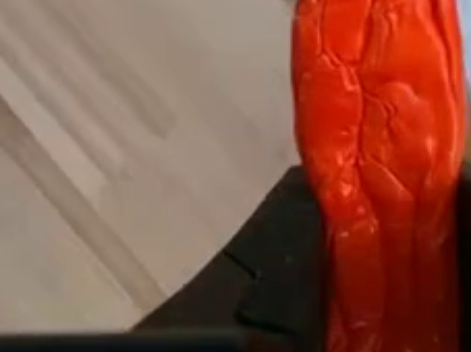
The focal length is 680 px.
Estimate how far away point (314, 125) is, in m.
0.088
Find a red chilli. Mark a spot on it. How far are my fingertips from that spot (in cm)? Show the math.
Where the fingertips would meet: pixel (377, 194), depth ≈ 10.9 cm
Red chilli: pixel (376, 56), depth ≈ 8.8 cm
Forward = object depth - fingertip depth = 8.8 - 10.9 = -2.1 cm
Right of the fingertips ≈ -0.2 cm
Down from the fingertips ≈ -2.2 cm
Straight-line distance = √(forward² + right² + down²) = √((-2.1)² + (-0.2)² + (-2.2)²) = 3.0 cm
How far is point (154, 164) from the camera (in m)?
0.208
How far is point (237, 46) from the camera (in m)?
0.202
